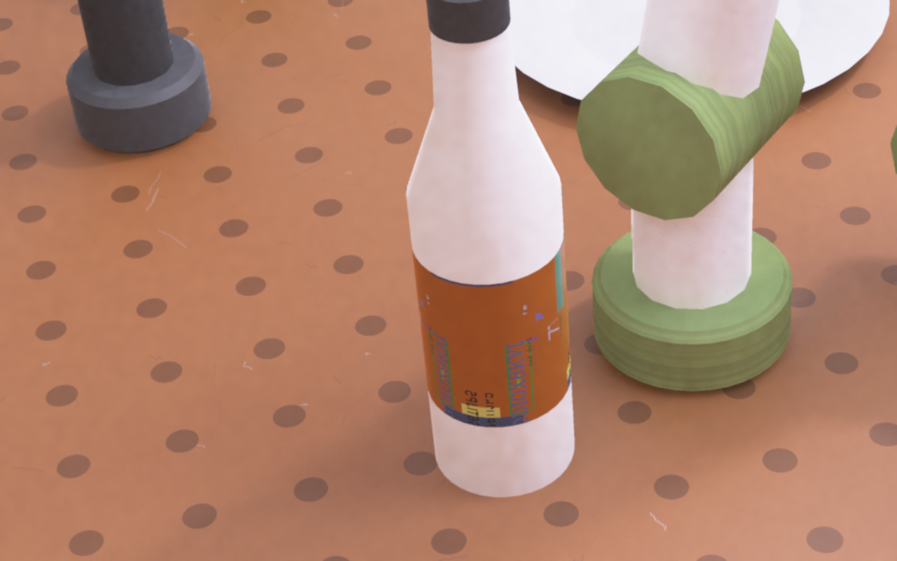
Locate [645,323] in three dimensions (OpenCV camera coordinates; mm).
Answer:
(85, 19, 874)

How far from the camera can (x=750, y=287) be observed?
2.910ft

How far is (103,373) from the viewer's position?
93.0cm

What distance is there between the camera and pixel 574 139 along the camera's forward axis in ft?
3.424

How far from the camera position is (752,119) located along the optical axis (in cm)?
81.8

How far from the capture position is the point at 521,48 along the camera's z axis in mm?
1091

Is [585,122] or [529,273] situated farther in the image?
[585,122]

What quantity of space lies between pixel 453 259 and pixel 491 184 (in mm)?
35

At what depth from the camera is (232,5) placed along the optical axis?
1174 mm

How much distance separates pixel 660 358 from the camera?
0.877 meters

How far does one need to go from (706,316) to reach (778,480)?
0.078 meters

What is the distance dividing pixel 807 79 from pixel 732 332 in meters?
0.227

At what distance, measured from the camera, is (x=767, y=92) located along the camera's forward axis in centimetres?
82.4

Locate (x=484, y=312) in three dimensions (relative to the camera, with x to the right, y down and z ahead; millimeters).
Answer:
(14, 12, 785)

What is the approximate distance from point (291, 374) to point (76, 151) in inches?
8.87

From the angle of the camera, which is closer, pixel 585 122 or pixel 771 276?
pixel 585 122

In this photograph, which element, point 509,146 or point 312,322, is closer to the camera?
point 509,146
